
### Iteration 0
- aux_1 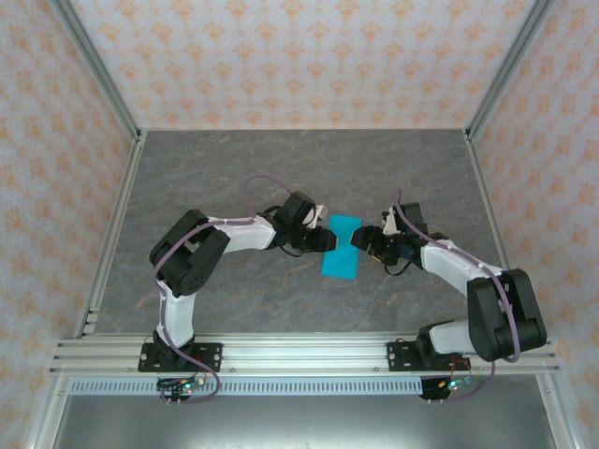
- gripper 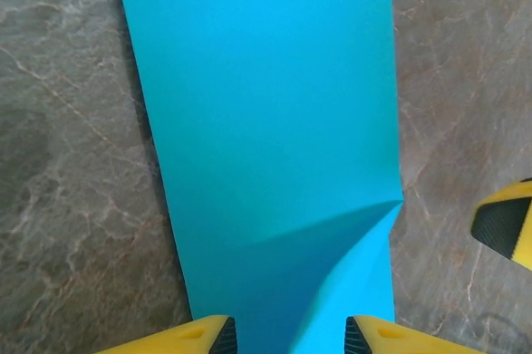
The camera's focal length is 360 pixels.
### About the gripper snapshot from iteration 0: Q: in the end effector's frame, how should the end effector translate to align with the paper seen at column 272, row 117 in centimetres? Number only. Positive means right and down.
[-0.6, -4.7]


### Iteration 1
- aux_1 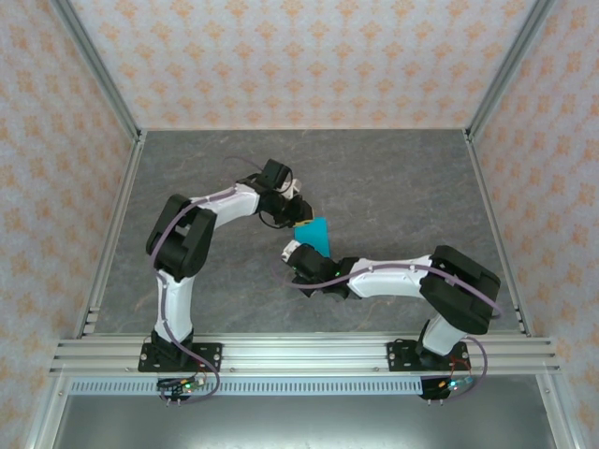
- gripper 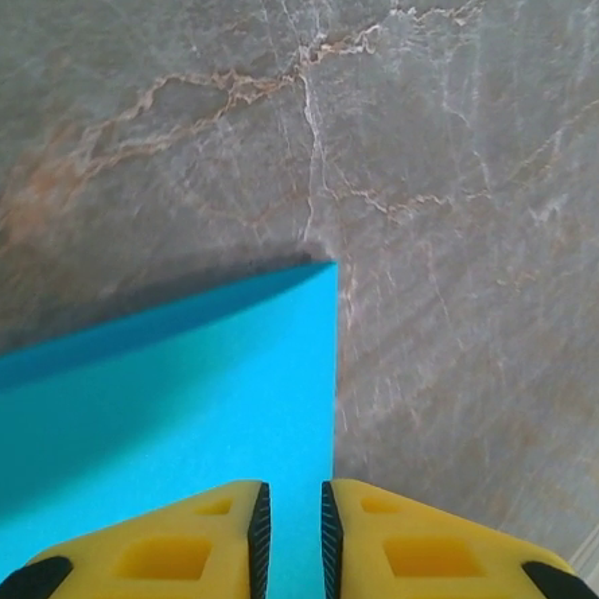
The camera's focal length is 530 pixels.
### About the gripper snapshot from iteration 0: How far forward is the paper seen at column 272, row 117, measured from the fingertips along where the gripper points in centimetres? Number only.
3.9

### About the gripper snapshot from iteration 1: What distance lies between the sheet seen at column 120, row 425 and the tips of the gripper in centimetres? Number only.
3.8

